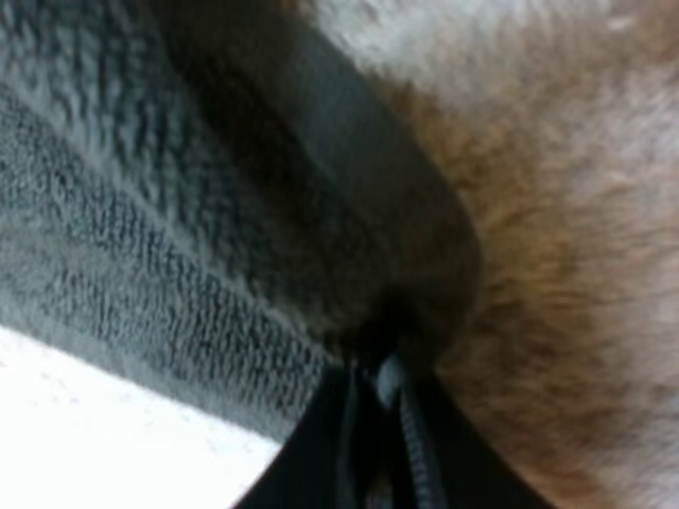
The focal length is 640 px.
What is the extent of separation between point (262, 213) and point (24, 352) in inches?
3.60

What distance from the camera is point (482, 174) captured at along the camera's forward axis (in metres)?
0.101

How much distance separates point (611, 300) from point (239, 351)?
3.01 inches

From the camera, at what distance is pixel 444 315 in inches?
4.67

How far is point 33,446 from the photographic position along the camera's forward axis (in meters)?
0.184

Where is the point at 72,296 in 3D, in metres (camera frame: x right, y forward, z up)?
(-0.066, 0.156, -0.008)

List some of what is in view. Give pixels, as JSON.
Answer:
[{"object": "ribbed cloth", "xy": [160, 212]}]

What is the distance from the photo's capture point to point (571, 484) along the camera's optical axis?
0.391 feet

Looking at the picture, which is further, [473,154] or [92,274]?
[92,274]

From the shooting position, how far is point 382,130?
106 mm

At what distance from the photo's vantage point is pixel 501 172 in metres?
0.100

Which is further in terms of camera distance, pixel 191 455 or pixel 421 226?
pixel 191 455

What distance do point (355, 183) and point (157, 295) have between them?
59 mm

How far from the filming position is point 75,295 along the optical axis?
15.6 centimetres

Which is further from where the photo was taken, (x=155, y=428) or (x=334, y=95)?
(x=155, y=428)

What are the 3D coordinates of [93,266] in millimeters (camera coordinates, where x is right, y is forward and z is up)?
(-58, 148, -1)

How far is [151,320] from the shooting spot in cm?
15.0

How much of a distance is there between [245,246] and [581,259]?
0.058 metres
